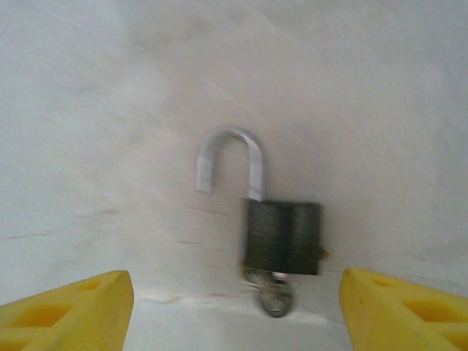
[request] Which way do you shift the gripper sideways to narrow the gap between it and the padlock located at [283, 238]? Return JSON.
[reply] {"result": "right"}
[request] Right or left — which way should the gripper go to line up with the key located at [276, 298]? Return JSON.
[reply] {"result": "right"}
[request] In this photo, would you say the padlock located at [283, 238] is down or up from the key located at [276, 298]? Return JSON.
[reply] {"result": "up"}
